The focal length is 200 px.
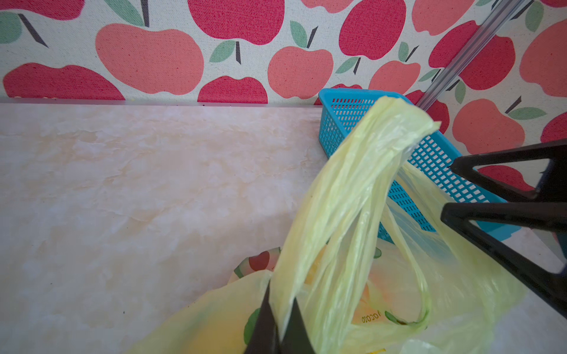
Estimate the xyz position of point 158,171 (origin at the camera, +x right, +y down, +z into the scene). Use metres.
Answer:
(-0.209, -0.003, 0.343)

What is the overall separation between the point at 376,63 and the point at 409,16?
11.4 centimetres

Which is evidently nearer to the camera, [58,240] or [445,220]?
[445,220]

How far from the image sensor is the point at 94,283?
0.784 ft

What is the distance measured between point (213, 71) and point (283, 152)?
0.781 ft

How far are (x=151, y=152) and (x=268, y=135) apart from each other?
0.233 meters

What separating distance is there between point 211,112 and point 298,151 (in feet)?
0.707

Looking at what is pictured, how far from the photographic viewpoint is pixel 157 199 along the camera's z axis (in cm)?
31.5

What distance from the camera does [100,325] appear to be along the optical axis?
0.220 meters

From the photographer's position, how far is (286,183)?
1.291ft

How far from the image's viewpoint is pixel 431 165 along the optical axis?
0.443 meters

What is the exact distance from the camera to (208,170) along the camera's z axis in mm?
368

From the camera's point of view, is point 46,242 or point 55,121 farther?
point 55,121

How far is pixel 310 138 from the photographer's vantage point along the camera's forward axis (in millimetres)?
487

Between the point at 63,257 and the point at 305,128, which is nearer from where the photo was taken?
the point at 63,257

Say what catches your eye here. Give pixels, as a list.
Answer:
- teal mesh basket [343,122]

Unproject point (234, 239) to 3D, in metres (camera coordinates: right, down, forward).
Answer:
(-0.070, 0.095, 0.308)

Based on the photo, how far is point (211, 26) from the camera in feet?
1.290
